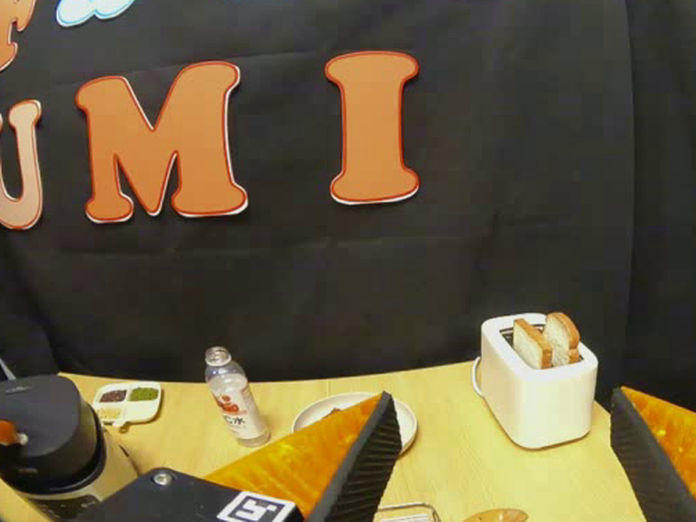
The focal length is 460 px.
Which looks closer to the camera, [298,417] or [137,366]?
[298,417]

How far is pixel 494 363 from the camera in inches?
23.11

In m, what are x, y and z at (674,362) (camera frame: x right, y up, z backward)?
(0.643, -0.270, -0.705)

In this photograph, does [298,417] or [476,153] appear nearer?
[298,417]

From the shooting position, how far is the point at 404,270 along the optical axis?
84.0 cm

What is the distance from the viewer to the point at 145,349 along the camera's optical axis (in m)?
0.892

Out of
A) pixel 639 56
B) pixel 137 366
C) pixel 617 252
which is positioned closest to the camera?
pixel 639 56

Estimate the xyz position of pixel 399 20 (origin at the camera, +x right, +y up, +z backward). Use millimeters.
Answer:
(64, 491, -688)

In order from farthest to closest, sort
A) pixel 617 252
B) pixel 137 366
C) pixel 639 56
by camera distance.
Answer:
1. pixel 137 366
2. pixel 617 252
3. pixel 639 56

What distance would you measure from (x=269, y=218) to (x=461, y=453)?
1.804 ft

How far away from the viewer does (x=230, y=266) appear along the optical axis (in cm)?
83.5

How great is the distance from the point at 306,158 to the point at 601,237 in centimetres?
63.2

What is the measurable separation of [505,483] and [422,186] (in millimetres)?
582

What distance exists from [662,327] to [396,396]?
1.860 ft

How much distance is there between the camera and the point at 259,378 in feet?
3.014

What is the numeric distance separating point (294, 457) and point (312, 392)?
74.5 cm

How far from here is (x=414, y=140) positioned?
2.498ft

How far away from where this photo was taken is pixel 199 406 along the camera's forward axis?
0.794 m

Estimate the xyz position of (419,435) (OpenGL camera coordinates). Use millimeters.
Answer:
(91, -310, -634)

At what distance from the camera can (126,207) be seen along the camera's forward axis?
0.787m

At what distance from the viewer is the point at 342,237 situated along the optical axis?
2.687ft

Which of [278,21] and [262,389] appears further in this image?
[262,389]

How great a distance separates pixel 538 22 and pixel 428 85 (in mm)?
276
